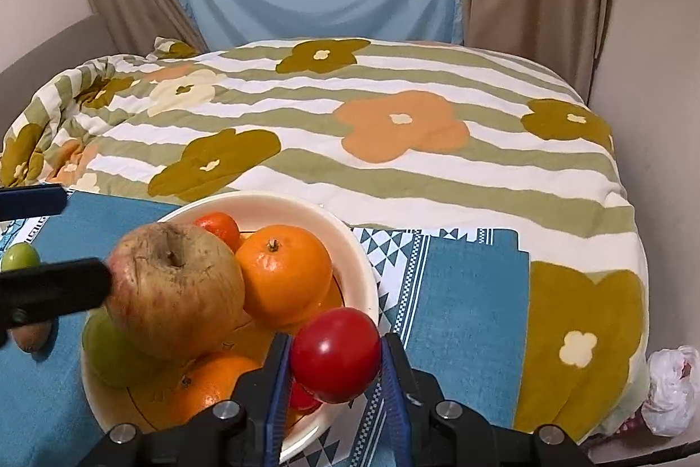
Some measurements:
> Estimate the distance from the camera to the striped flowered quilt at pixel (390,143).
a) 348 mm b) 633 mm
b
> Which is the far one, the cream bowl or the small red fruit?
a) the cream bowl b) the small red fruit
a
> Which is the closer of the two, the large russet apple or the blue cloth?
a) the large russet apple b) the blue cloth
a
> how wide the small red fruit is?
a) 16 mm b) 56 mm c) 30 mm
c
